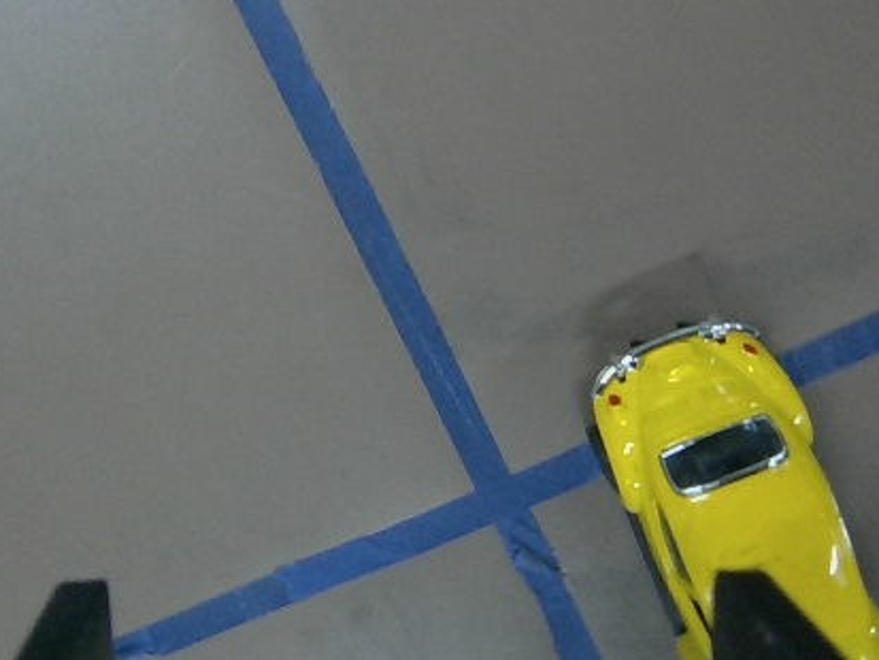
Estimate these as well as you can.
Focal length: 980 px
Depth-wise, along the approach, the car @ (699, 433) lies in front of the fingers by 66 mm.
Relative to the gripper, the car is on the right.
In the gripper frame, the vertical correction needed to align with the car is 9 mm up.
